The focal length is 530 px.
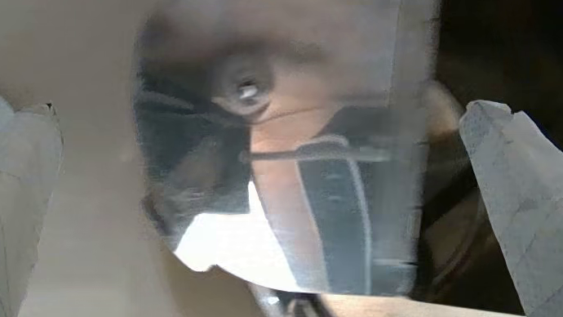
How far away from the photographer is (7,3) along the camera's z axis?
8.44 inches

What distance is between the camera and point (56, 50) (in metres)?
0.216

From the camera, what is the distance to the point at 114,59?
0.218 metres

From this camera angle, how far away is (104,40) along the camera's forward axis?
0.716 feet

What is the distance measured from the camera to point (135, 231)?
0.215m
